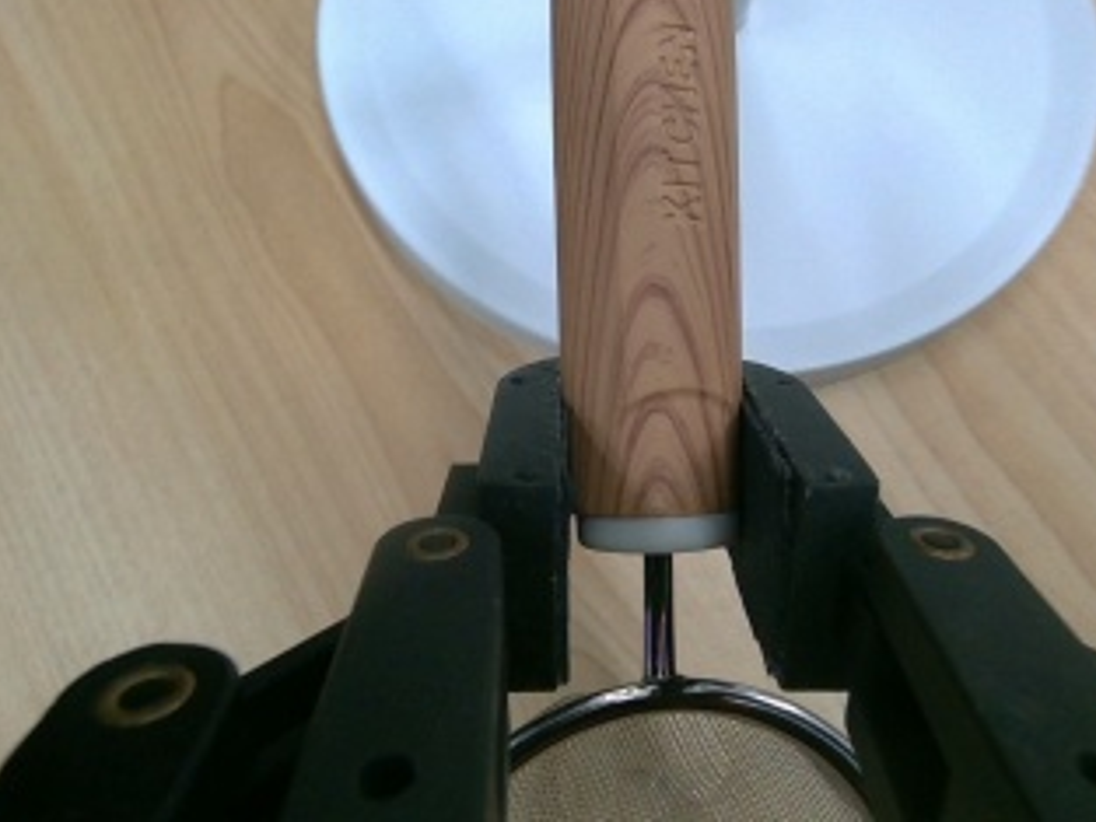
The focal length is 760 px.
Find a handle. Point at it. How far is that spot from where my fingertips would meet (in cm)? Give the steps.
Where the fingertips would meet: at (660, 446), depth ~ 11.2 cm
Handle: at (642, 33), depth ~ 9.1 cm
Ahead = object depth - fingertip depth = 9.1 - 11.2 = -2.1 cm
Right of the fingertips ~ -0.4 cm
Down from the fingertips ~ -5.1 cm
Distance = sqrt(ahead**2 + right**2 + down**2) = sqrt((-2.1)**2 + (-0.4)**2 + (-5.1)**2) = 5.5 cm
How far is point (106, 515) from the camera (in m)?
0.172
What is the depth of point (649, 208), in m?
0.092
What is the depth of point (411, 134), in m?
0.190
